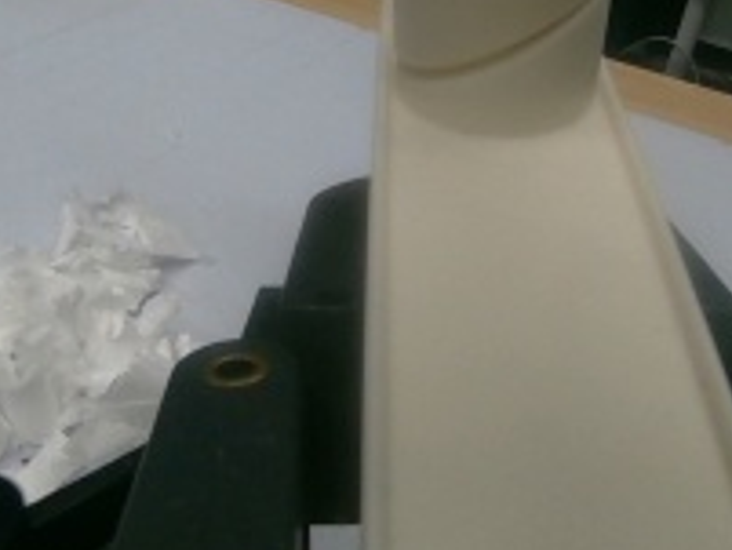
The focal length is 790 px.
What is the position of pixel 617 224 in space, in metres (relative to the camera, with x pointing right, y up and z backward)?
(0.028, 0.006, -0.087)

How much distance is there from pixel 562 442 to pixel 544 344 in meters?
0.01

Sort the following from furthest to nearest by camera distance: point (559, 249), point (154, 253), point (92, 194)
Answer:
point (92, 194) → point (154, 253) → point (559, 249)

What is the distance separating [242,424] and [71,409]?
17.2cm

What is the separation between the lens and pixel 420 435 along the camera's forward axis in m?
0.07

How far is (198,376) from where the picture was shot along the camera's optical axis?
0.246 feet

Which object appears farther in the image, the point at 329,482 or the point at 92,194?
the point at 92,194

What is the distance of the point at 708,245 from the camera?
295 mm

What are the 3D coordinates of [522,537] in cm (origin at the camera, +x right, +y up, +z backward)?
(1.3, -2.1, -6.4)

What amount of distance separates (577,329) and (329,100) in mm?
301

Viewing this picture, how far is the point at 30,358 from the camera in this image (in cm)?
23.6

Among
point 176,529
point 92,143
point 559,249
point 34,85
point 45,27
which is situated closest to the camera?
point 176,529

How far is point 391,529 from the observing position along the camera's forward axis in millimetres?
65

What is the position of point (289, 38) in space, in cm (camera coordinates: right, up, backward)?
(-4.0, 12.5, -41.2)

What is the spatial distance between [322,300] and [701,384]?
0.128 feet

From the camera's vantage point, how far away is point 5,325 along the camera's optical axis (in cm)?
24.5

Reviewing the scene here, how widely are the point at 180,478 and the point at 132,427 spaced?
6.56 inches

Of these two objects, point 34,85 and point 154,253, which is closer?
point 154,253

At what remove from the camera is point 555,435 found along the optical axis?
0.07 metres

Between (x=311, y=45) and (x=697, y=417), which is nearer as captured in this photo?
(x=697, y=417)

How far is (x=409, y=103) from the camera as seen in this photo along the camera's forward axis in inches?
4.18

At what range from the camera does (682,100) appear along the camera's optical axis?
0.42 meters
